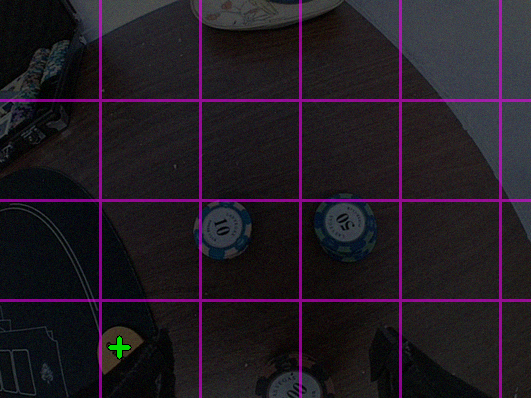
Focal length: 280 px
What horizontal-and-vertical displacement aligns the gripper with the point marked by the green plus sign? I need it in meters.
Left: 0.111 m / down: 0.079 m
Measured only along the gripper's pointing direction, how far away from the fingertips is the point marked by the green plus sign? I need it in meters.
0.044 m
